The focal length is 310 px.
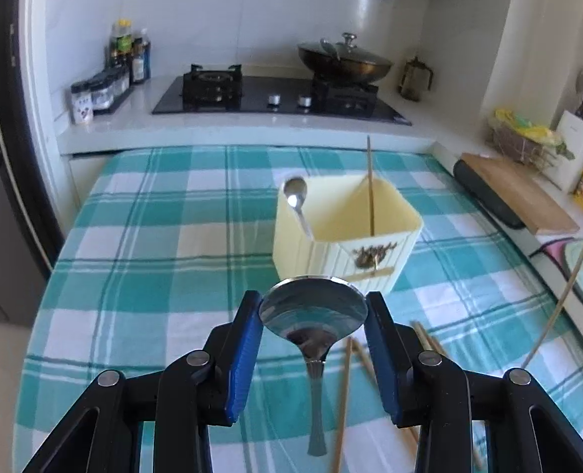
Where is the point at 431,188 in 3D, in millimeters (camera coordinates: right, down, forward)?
(332, -113, 677)

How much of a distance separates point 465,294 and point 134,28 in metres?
1.320

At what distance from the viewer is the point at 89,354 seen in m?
0.294

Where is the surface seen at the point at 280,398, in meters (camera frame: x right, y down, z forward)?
(-0.014, 0.175, 0.301)

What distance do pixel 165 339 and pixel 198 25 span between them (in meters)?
1.105

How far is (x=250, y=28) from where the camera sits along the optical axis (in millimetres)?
976

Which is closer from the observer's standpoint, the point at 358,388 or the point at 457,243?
the point at 358,388

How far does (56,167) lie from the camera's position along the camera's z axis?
59.0 centimetres

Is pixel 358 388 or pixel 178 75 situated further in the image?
pixel 178 75

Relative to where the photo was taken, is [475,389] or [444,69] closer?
[475,389]

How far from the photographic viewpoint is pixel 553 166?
2.355 ft

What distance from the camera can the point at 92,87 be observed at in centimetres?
61.5

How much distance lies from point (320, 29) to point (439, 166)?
0.743 metres

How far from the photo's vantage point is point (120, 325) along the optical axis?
0.335 meters

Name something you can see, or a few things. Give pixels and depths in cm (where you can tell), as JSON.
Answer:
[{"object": "gas hob", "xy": [280, 96]}, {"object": "steel spoon", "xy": [313, 309], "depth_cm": 10.9}, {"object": "cream utensil holder", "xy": [344, 241]}]

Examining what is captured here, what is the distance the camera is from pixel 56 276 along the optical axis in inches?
14.45

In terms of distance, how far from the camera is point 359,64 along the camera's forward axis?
0.773 m

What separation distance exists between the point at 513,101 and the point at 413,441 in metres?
1.115
